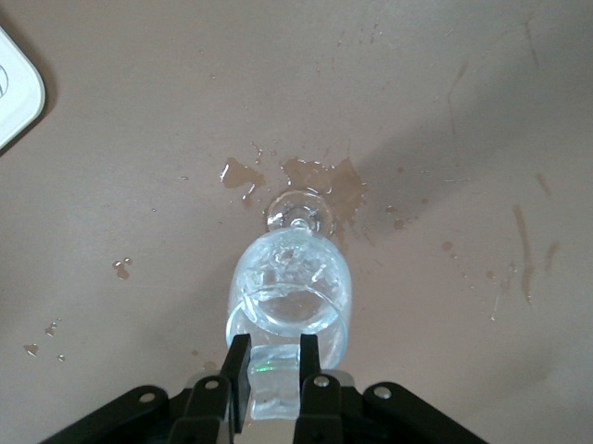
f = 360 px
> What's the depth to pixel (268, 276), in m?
0.204
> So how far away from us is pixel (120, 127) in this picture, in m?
0.346
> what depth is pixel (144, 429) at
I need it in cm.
10.2
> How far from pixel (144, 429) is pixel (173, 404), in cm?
1.2
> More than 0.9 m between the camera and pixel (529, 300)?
No.
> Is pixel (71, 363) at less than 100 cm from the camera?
Yes.
